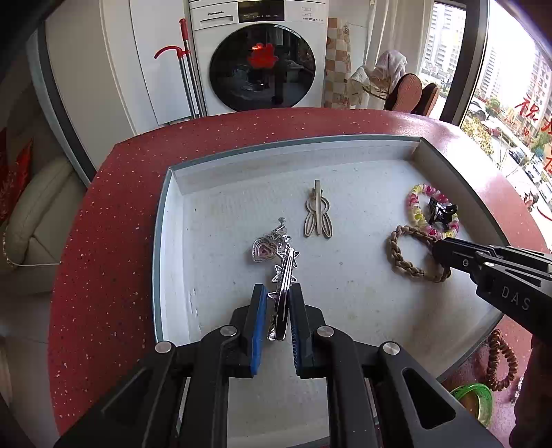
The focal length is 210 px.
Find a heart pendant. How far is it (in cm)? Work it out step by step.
Position in the image: (265, 249)
Edge pixels: (252, 249), (277, 249)
Apparent size = 277 - 252 = 25 px
True size: about 1.8 cm
Distance = focal length * true size / apparent size = 210 * 1.8 / 25 = 15.1 cm
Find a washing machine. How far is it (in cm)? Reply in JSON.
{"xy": [269, 65], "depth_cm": 74.8}
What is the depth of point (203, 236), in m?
0.162
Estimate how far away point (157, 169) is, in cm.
22.4
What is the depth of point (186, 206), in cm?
18.0
